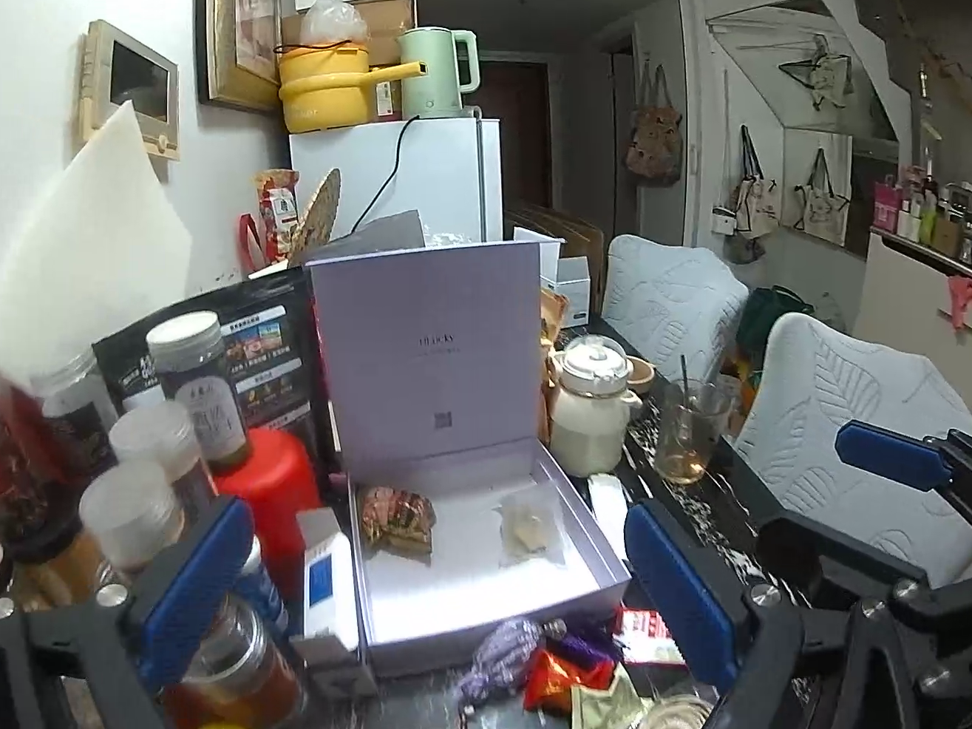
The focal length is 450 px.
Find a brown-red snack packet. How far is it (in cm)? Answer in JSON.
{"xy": [398, 518], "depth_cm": 43.7}
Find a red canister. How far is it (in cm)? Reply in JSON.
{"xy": [271, 481], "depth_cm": 33.0}
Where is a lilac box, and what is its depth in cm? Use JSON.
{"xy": [430, 648], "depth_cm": 30.3}
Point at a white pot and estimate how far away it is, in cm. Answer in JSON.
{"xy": [589, 418], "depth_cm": 47.7}
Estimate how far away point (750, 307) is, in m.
1.778
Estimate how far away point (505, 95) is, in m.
3.382
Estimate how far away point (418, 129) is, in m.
0.973
